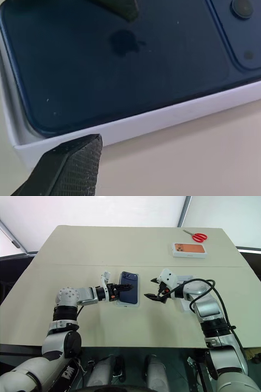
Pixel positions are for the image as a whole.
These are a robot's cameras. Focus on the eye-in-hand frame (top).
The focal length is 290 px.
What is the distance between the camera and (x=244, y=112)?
18.0 cm

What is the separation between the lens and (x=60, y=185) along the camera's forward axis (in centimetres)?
6.9

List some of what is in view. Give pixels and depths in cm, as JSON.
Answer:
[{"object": "white box", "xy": [158, 121], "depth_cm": 15.7}]

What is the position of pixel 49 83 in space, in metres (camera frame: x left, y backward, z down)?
(0.037, -0.144, -0.007)

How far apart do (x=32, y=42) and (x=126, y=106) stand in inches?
2.13

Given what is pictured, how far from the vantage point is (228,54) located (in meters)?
0.169

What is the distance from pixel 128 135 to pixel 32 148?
0.048 m

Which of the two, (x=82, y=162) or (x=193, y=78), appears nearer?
(x=82, y=162)

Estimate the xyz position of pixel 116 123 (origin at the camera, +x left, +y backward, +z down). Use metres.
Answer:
(0.006, -0.142, 0.013)

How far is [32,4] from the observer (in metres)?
0.155

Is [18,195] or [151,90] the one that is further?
[151,90]

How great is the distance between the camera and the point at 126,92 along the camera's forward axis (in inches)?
5.80

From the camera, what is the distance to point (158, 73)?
155 mm

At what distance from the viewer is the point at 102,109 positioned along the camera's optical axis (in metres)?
0.142

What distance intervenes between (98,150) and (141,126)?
0.194 ft

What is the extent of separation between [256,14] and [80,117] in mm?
130

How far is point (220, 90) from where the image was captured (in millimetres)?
161
